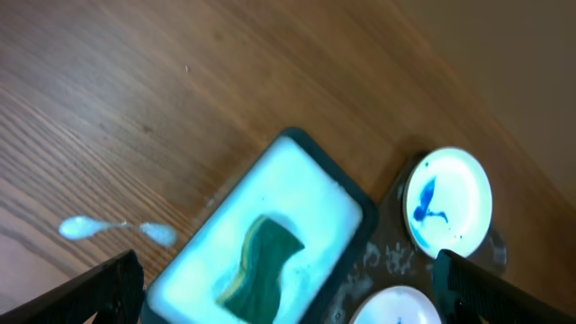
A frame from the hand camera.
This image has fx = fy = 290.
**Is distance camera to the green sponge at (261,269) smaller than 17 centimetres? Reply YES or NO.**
NO.

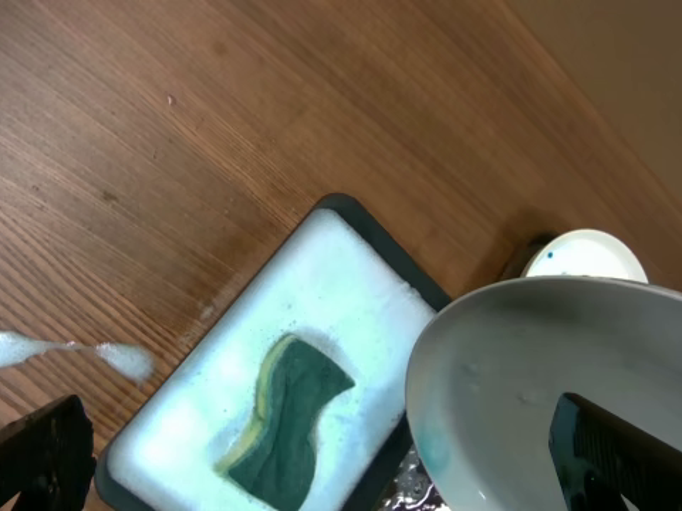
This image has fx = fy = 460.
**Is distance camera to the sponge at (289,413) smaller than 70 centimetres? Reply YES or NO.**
YES.

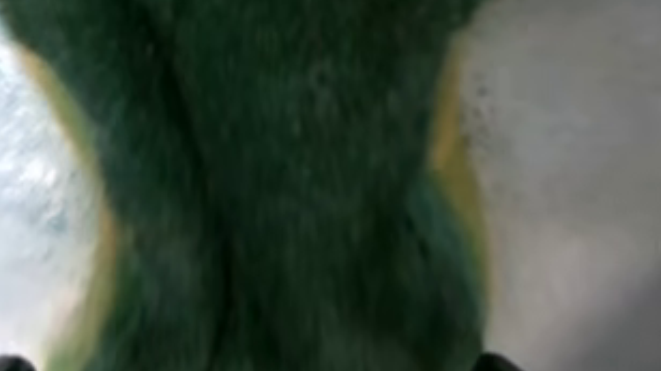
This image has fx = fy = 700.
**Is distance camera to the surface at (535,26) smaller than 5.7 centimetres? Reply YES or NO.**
NO.

